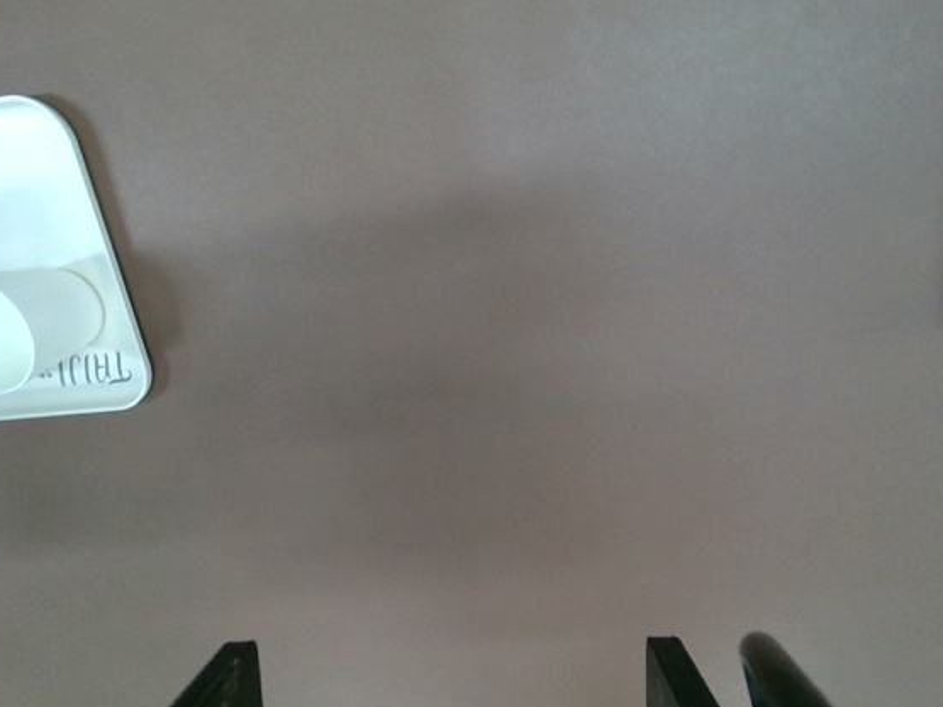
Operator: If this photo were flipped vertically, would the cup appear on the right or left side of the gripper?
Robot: Left
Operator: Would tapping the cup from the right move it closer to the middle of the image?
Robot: No
